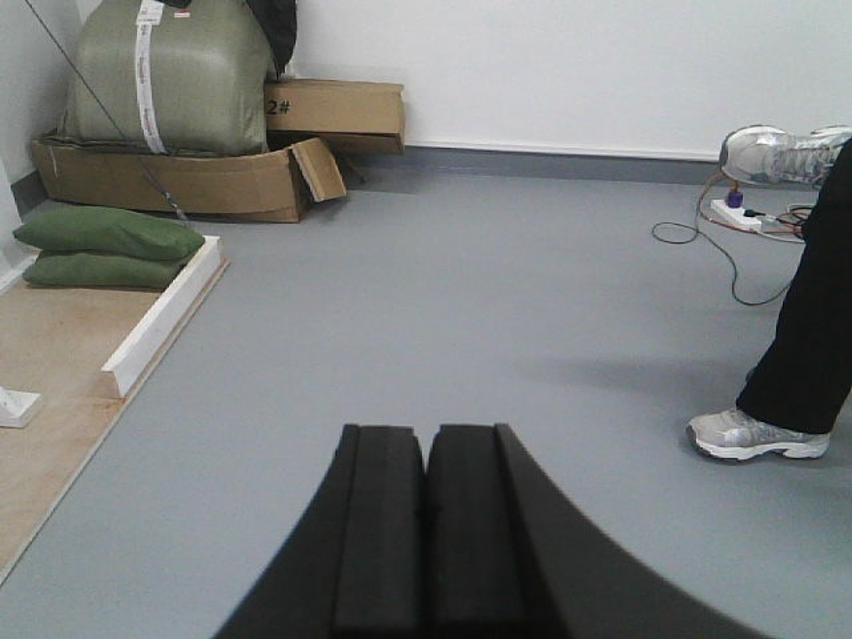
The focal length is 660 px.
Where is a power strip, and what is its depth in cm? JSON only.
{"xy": [732, 216], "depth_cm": 240.1}
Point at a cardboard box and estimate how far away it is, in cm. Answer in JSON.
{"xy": [360, 116], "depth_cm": 238.8}
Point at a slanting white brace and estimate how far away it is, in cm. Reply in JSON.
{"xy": [21, 409], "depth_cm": 141.9}
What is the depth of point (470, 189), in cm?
264.1
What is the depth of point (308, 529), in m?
0.100
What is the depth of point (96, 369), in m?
1.593
